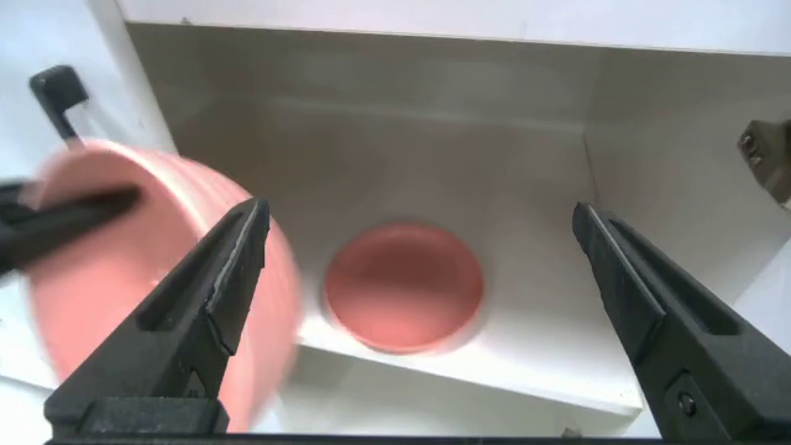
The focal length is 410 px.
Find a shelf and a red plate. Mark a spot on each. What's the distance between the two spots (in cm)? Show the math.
Shelf: pixel (532, 334), depth ~ 43.1 cm
Red plate: pixel (404, 287), depth ~ 45.6 cm
Difference across the image ~ 14.2 cm
Depth difference = 45.6 - 43.1 = 2.5 cm
Straight-line distance = sqrt(difference across the image**2 + depth difference**2) = sqrt(14.2**2 + 2.5**2) = 14.4 cm
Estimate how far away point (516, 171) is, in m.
0.683
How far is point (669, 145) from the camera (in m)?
0.379
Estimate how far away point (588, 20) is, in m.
0.168
